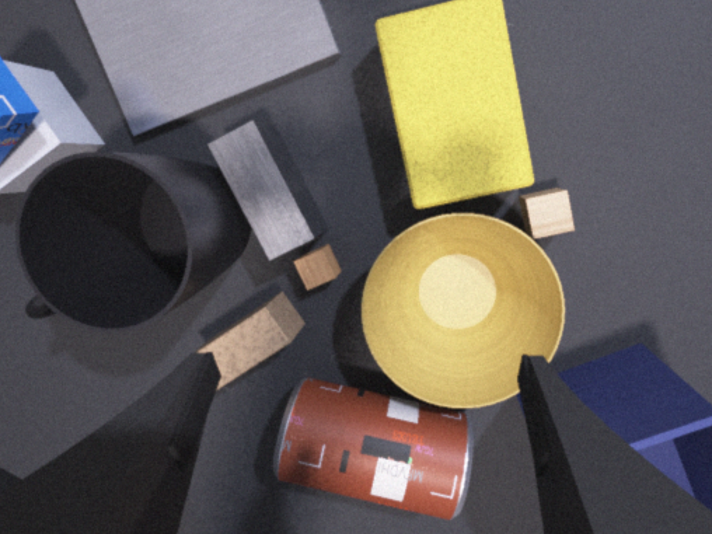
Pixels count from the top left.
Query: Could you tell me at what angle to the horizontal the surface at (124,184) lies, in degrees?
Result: about 85 degrees
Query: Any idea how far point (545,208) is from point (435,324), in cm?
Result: about 11.1 centimetres
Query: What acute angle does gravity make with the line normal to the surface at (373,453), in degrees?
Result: about 25 degrees
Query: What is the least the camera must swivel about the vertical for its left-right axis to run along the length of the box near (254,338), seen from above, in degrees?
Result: about 35 degrees
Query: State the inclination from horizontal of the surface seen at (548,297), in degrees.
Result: about 61 degrees
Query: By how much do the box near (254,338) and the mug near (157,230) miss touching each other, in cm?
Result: about 3.2 centimetres
